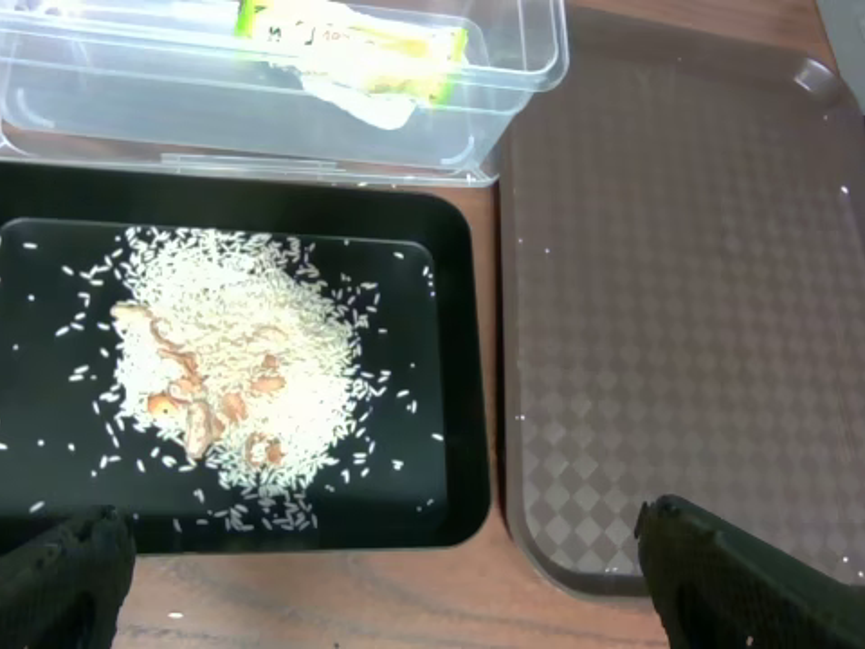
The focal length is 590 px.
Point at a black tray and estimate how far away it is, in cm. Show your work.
Location: (53, 208)
Edge pixels: (163, 176), (172, 551)
Span in pixels = sqrt((172 - 163)**2 + (551 - 176)**2) = 375 px
Real span ~ 19.4 cm
Depth = focal length * real span / span in pixels = 590 * 19.4 / 375 = 30.5 cm
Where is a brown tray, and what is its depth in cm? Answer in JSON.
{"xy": [721, 379], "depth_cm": 36.6}
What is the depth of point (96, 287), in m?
0.315
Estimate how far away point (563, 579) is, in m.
0.307
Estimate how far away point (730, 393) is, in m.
0.364
